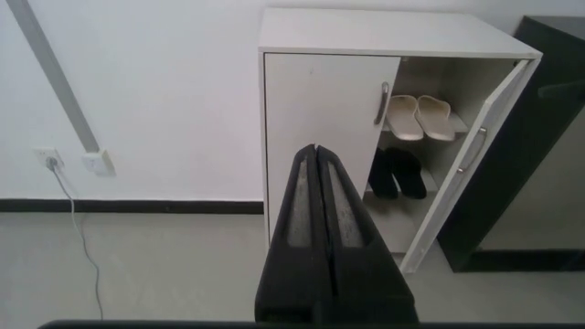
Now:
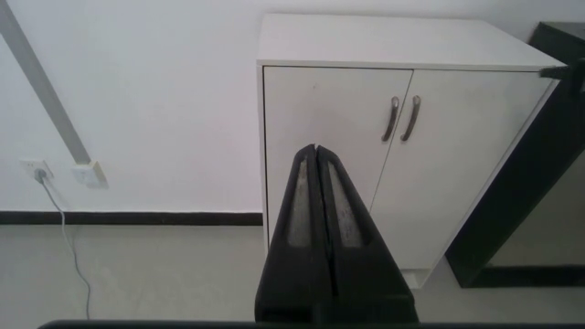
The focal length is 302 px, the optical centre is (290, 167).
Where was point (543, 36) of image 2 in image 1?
[527, 29]
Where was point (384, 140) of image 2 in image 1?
[376, 123]
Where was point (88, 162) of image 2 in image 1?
[97, 150]
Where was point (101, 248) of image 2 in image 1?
[109, 234]
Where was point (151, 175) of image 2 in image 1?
[157, 163]
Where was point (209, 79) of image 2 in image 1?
[213, 70]
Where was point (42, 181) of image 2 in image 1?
[53, 169]
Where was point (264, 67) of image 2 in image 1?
[265, 53]
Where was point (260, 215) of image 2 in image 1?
[262, 203]
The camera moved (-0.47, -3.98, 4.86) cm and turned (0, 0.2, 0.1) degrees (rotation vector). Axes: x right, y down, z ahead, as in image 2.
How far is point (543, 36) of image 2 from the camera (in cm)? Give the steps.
Same point in image 1: (527, 29)
Lens distortion: small
With the camera's turn undone = (527, 29) rotated by (0, -0.2, -0.1) degrees = (525, 29)
Shift in x = 525 - 543 = -18 px
Pixels from centre = 525 - 290 = 235 px
Depth = (focal length * move right - pixels from centre * move ahead) / shift = (302 * (-0.47) - 235 * 4.86) / (-18) = (-141.94 - 1142.1) / (-18) = -1284.04 / (-18) = 71.3 cm
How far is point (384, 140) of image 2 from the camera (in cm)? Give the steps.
Same point in image 1: (376, 123)
Lens distortion: small
With the camera's turn undone = (376, 123) rotated by (0, -0.2, -0.1) degrees = (375, 123)
Shift in y = 123 - 140 = -17 px
Pixels from centre = 123 - 167 = -44 px
Depth = (focal length * move down - pixels from centre * move ahead) / shift = (302 * (-3.98) - (-44) * 4.86) / (-17) = (-1201.96 - (-213.84)) / (-17) = -988.12 / (-17) = 58.1 cm
